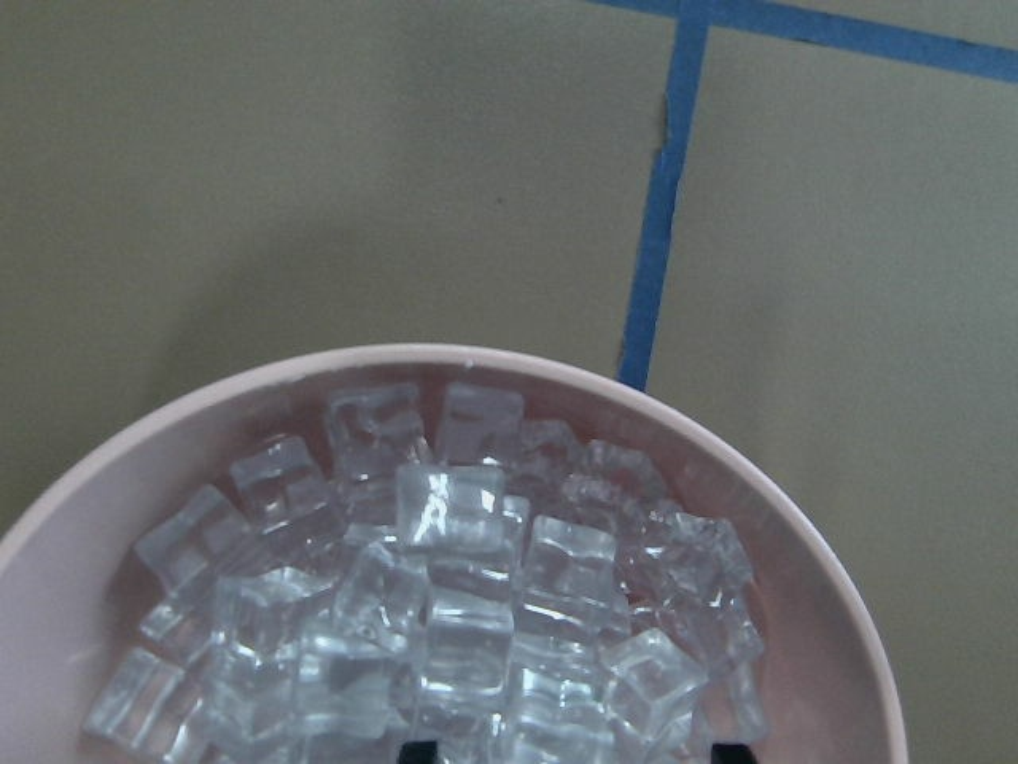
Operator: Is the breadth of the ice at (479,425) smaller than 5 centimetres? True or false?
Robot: true
